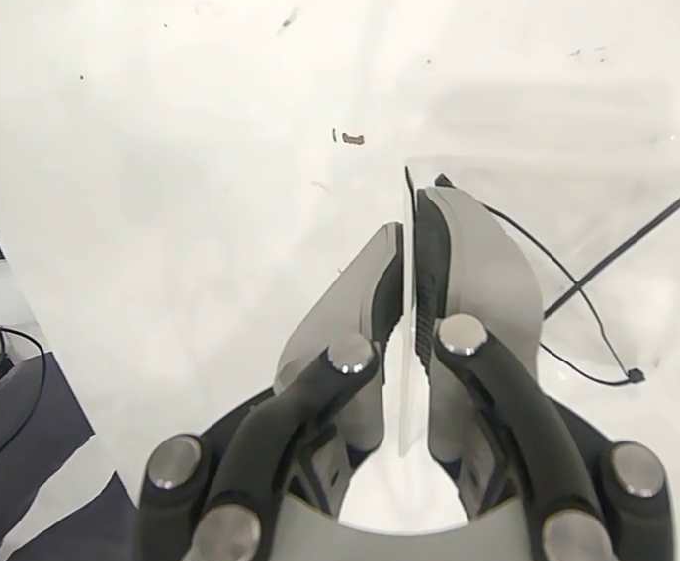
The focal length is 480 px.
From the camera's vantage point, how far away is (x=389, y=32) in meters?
0.14

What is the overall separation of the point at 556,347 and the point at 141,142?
173mm

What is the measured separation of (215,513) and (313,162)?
12.0 centimetres

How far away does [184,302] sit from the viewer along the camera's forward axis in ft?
0.71

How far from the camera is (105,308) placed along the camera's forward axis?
0.784 feet

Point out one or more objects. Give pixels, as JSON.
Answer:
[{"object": "thin black zip tie", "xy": [659, 219]}]

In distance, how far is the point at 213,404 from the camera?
0.24m

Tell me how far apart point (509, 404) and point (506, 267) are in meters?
0.03

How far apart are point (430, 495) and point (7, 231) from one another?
9.41 inches

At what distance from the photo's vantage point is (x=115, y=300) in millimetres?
234

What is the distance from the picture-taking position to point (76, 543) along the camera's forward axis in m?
0.61

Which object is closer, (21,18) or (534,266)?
(534,266)

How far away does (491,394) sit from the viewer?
0.08m

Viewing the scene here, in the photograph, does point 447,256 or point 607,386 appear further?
point 607,386

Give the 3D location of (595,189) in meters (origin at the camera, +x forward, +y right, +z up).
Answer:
(0.136, 0.078, 0.027)

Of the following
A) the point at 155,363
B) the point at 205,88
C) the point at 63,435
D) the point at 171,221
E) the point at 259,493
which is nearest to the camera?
the point at 259,493

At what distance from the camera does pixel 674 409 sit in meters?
0.16

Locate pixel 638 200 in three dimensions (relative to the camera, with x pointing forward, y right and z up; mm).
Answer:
(134, 90, 23)
